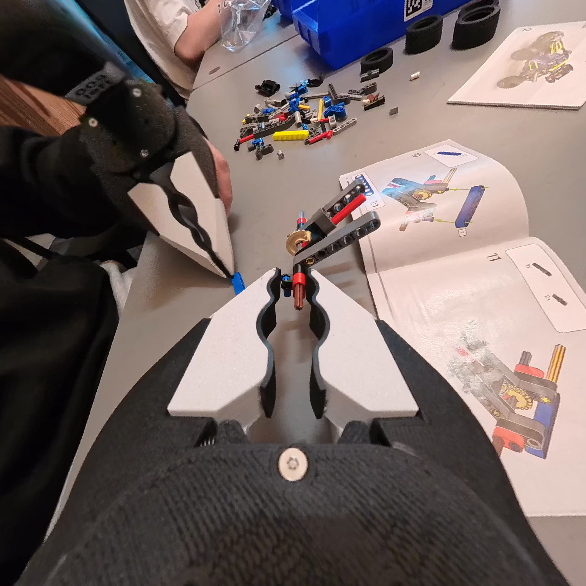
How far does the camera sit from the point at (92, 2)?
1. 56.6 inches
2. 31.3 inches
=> 2. 31.3 inches
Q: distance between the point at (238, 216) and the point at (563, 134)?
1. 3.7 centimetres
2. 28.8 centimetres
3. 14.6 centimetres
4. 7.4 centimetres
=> 2. 28.8 centimetres
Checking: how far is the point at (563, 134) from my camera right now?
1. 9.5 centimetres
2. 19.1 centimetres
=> 2. 19.1 centimetres
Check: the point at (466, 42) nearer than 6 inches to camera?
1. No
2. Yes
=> 1. No
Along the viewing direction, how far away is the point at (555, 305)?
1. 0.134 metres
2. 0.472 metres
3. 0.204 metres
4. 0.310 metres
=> 1. 0.134 metres
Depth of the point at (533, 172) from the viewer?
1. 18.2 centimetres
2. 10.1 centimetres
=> 1. 18.2 centimetres
